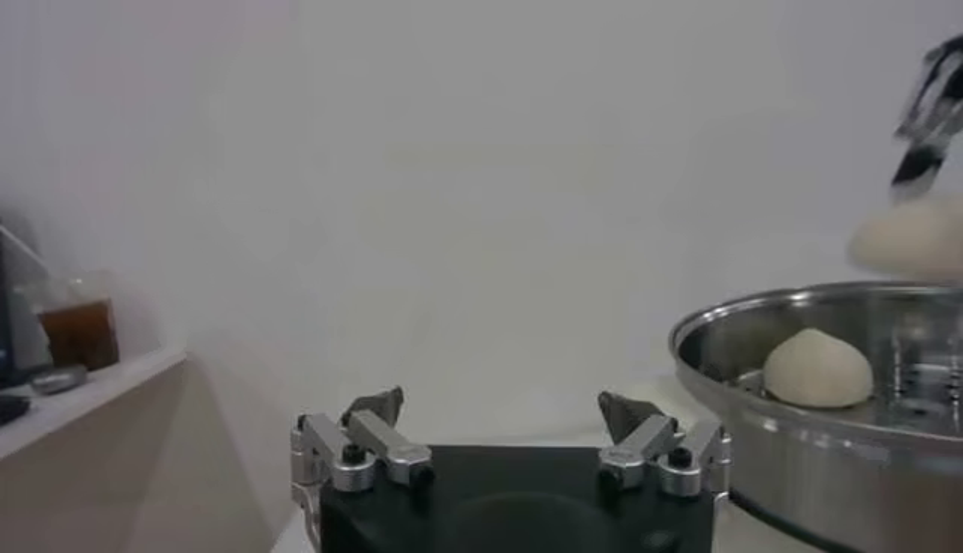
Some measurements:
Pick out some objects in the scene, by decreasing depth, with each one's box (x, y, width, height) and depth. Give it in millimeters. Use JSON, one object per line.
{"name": "cup of brown liquid", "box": [15, 270, 104, 100], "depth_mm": 617}
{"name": "metal steamer pot", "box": [671, 283, 292, 270], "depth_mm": 222}

